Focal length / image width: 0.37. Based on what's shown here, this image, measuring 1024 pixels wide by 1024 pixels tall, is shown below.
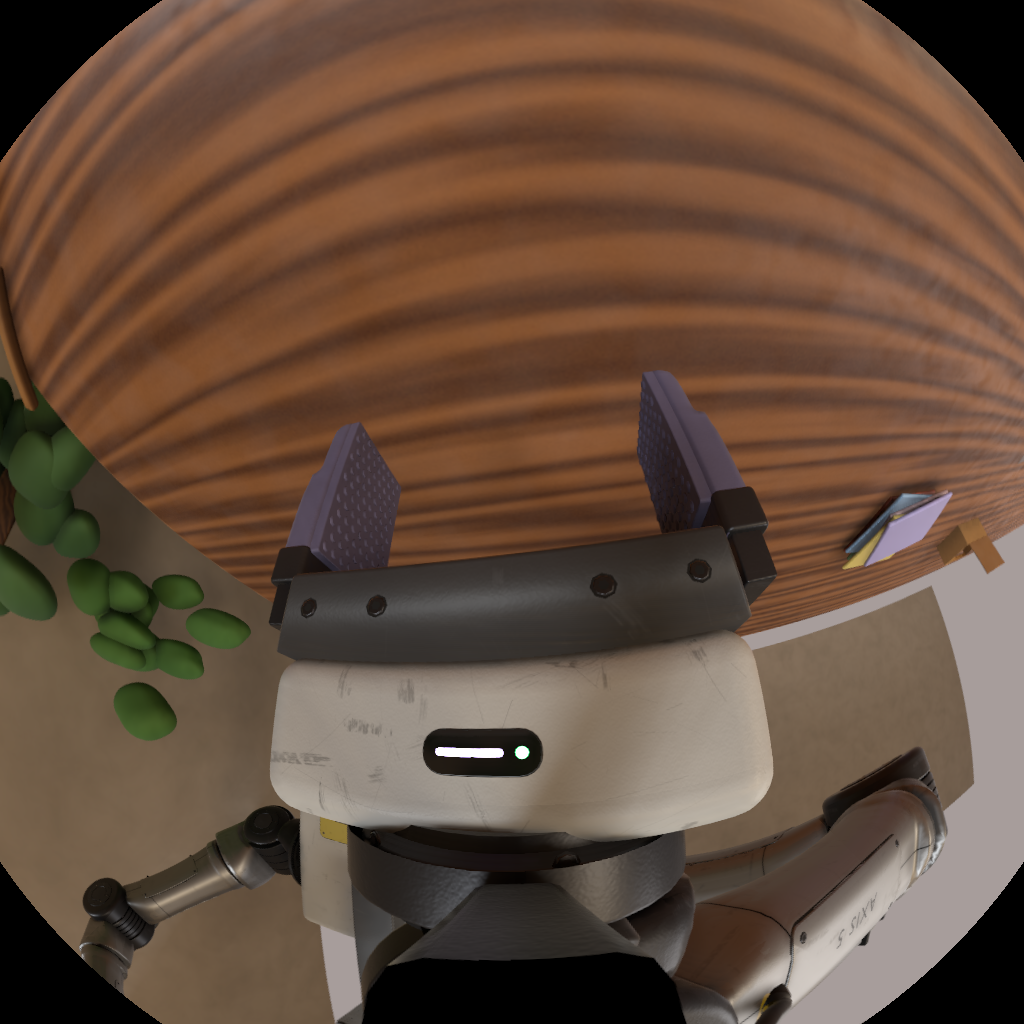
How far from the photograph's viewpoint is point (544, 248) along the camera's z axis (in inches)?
5.51

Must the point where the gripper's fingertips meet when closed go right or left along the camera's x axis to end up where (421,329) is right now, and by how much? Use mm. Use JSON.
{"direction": "left", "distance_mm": 44}

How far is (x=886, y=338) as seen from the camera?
0.479 ft

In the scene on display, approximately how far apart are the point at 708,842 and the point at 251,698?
5.774 meters

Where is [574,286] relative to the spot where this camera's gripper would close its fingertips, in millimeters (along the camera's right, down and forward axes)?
(32, -81, 27)

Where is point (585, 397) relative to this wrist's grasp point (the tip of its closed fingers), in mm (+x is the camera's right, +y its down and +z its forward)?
(46, -41, 83)

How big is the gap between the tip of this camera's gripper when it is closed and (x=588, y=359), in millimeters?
95

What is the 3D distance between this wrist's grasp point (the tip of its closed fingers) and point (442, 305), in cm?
8.8

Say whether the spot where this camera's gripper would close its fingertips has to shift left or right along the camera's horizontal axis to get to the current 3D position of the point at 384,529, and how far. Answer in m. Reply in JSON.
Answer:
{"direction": "left", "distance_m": 0.044}

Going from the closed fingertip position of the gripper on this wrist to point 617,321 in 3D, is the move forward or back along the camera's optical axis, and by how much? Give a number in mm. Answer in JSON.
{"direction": "forward", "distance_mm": 42}

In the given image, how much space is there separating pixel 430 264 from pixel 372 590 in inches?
5.92

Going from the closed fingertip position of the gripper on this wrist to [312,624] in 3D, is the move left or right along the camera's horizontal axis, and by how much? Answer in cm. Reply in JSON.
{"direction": "left", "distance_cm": 4.0}

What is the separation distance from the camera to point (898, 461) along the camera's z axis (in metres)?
0.244

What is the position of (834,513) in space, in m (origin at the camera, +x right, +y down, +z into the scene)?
(0.373, 0.002, 0.320)

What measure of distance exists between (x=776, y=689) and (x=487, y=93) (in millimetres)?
6537

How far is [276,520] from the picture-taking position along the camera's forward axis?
1.003ft

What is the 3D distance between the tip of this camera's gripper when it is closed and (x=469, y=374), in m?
0.087

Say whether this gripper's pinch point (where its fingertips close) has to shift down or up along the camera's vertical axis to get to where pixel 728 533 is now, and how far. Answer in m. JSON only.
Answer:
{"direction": "down", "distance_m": 0.032}

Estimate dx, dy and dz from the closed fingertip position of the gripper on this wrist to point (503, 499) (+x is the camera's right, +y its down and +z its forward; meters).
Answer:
(-0.004, 0.018, 0.161)

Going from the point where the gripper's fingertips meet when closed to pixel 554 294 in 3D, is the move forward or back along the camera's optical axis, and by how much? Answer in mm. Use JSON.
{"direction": "forward", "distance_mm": 31}
